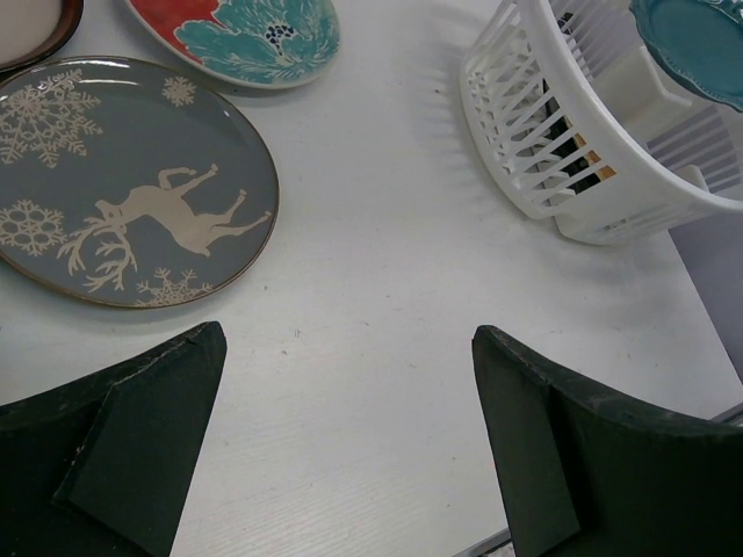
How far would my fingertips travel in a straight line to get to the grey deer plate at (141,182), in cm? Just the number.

27.8

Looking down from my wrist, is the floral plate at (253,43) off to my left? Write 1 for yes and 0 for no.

1

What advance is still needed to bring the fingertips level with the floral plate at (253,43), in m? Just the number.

0.385

